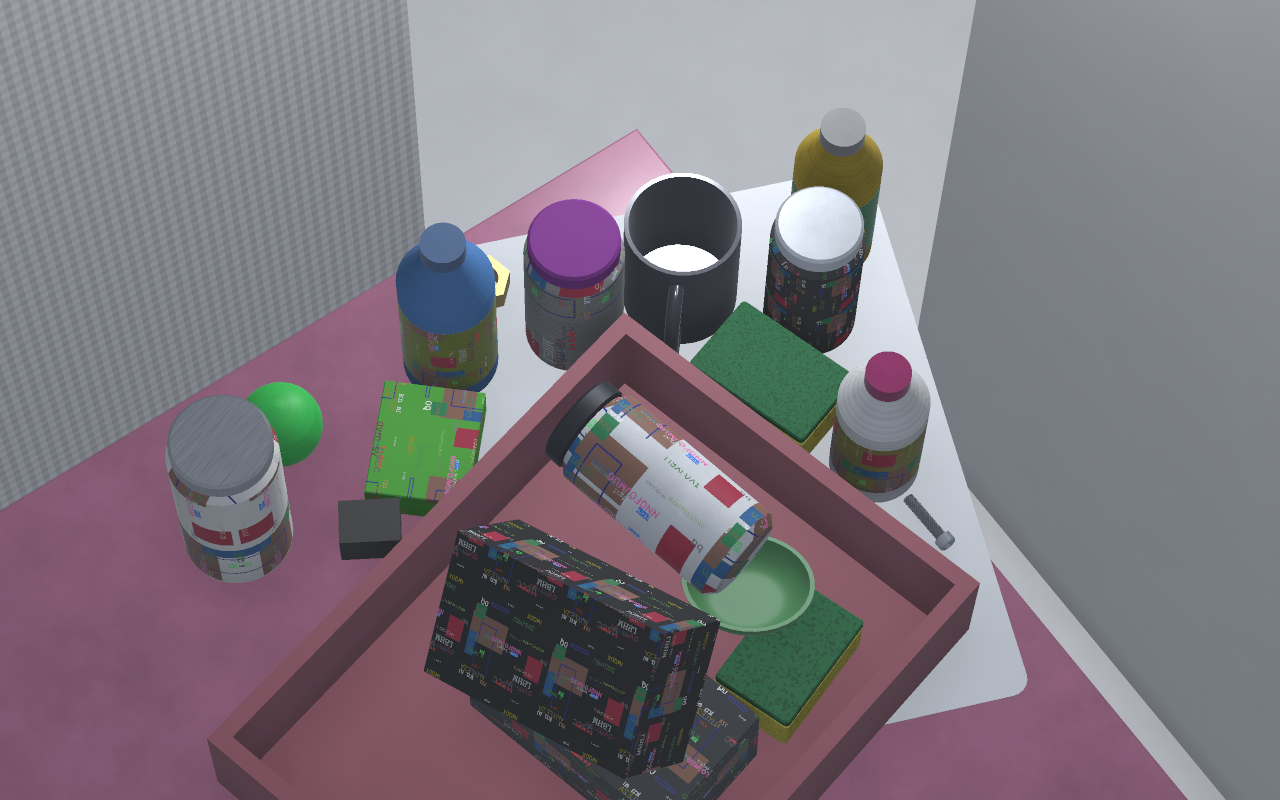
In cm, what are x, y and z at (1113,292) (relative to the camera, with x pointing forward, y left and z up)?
(281.2, -37.2, 8.4)

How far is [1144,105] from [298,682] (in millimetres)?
772

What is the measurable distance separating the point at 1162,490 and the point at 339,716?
890 millimetres

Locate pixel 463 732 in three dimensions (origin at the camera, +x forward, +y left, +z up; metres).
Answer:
(2.315, 0.114, -0.215)

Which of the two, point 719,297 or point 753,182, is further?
point 753,182

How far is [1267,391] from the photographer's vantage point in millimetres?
2671

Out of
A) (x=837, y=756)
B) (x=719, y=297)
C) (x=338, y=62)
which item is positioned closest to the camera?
(x=837, y=756)

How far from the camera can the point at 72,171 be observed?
9.083 ft

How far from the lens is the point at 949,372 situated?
320.8 cm

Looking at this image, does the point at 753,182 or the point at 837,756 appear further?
the point at 753,182

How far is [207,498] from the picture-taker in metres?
2.250

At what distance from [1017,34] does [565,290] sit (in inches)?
21.32

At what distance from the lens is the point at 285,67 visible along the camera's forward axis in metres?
2.843

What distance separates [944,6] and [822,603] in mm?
1365

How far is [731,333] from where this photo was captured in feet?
7.901

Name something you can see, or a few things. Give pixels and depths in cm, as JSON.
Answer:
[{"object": "sponge", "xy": [791, 665], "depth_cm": 229.9}, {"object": "block", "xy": [368, 527], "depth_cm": 235.4}]

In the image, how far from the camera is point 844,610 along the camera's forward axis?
91.23 inches

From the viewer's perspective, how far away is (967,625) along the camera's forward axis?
2.344 meters
